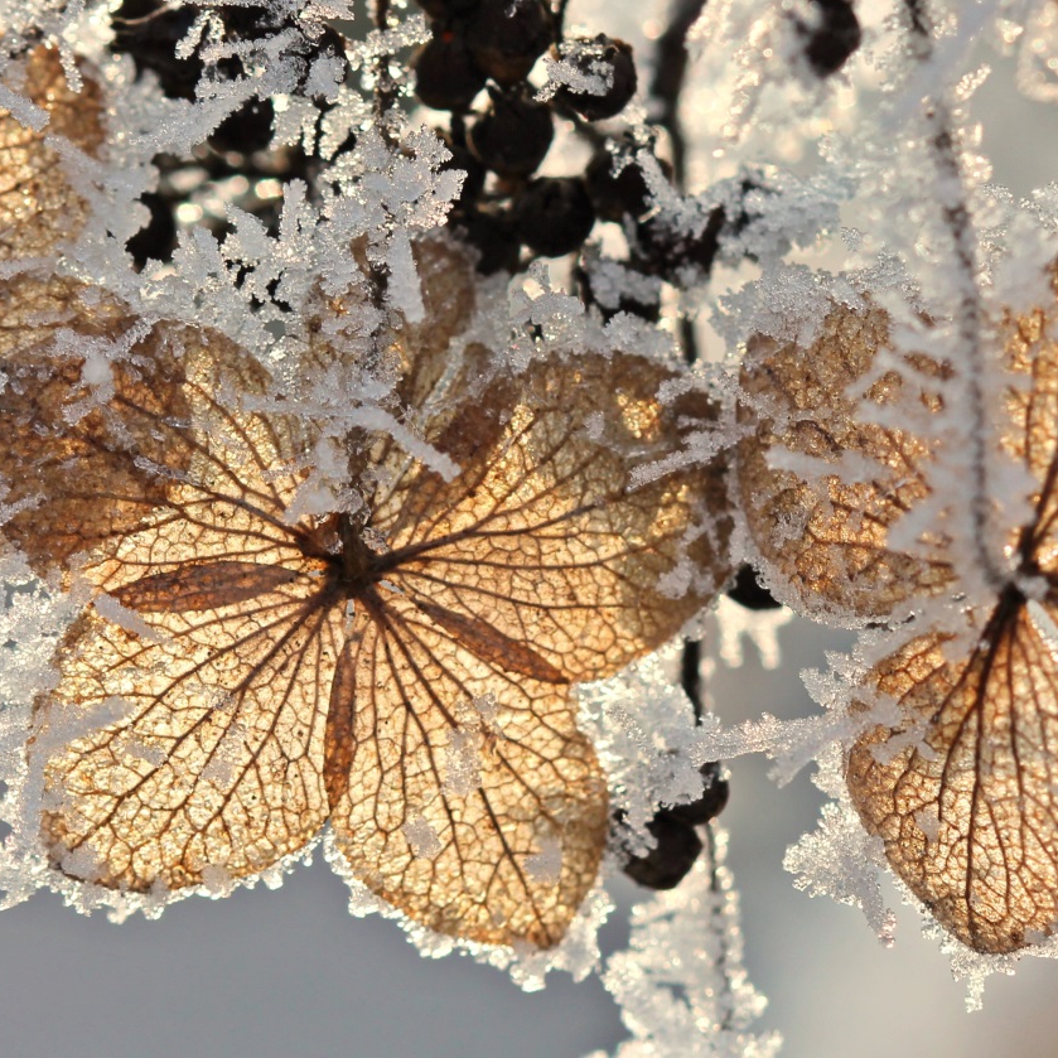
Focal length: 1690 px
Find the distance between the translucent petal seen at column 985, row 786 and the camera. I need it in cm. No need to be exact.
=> 8 cm
